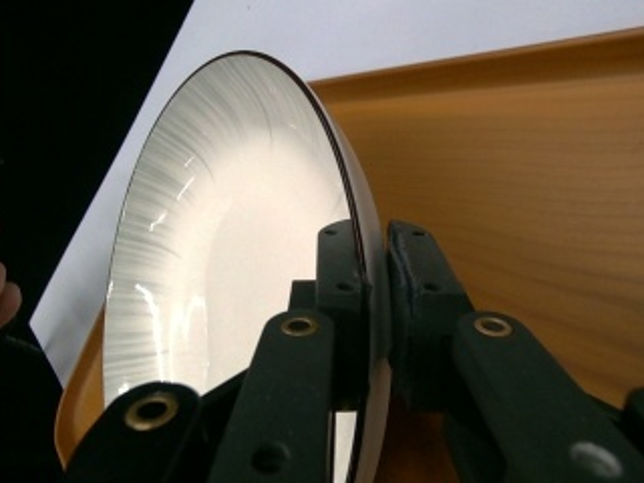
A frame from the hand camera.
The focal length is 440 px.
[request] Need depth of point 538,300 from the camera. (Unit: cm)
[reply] I'd say 12.8 cm.
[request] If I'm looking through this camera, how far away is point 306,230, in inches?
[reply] Looks like 5.8 in.
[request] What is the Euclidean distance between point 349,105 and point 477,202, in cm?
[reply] I'd say 10.2 cm.
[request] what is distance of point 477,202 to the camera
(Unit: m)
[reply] Looks like 0.155 m.
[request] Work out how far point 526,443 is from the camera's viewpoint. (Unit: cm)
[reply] Its depth is about 4.7 cm.
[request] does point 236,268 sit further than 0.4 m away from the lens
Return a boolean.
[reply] false
